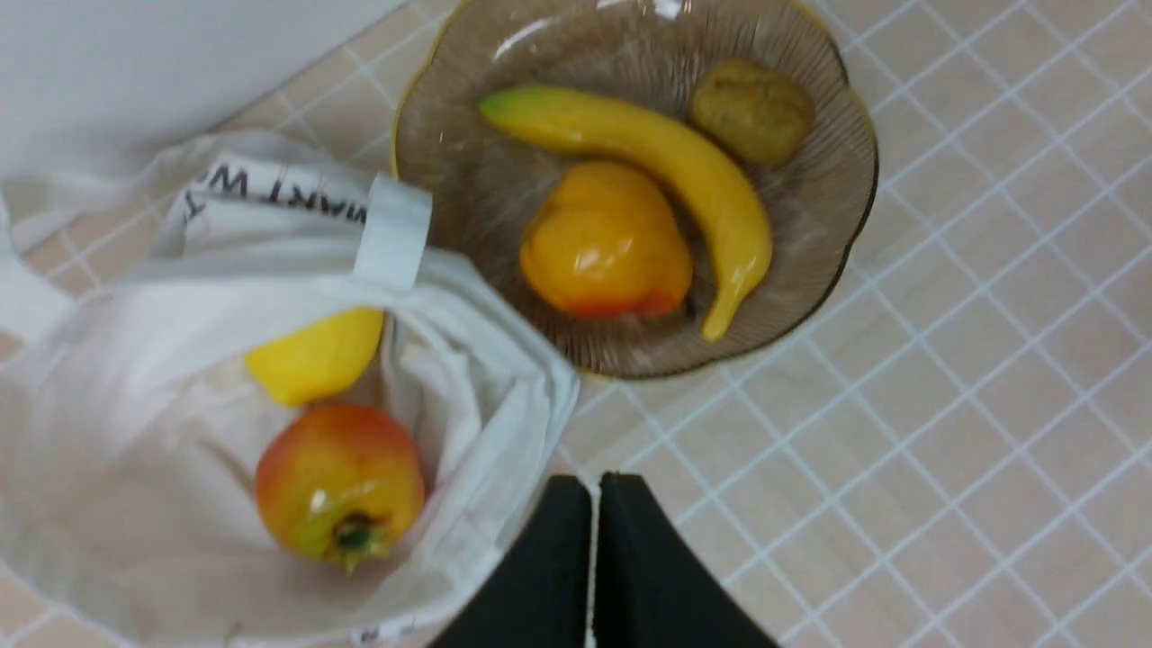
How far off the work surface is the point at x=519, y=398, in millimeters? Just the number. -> 46
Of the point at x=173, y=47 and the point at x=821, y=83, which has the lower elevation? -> point at x=821, y=83
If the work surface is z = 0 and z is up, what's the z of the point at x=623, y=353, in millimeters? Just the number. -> 23
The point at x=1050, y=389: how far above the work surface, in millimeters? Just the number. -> 0
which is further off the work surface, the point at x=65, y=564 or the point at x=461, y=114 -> point at x=65, y=564
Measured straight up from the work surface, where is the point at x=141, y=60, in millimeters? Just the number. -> 62
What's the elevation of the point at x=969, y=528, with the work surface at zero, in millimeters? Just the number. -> 0
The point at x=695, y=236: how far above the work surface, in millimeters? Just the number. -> 18
